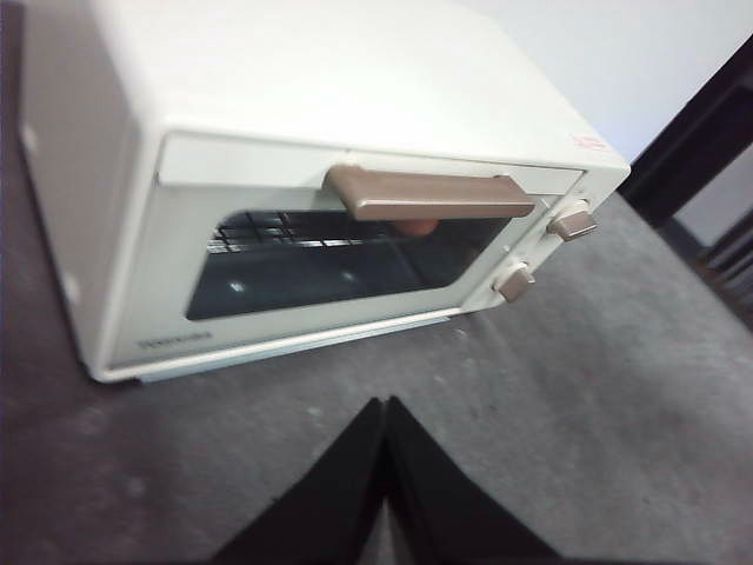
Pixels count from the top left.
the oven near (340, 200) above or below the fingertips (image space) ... above
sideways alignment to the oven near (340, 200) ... left by 2.2 cm
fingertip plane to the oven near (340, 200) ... 13.7 cm
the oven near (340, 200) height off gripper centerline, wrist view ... up by 2.1 cm
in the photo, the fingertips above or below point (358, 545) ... above
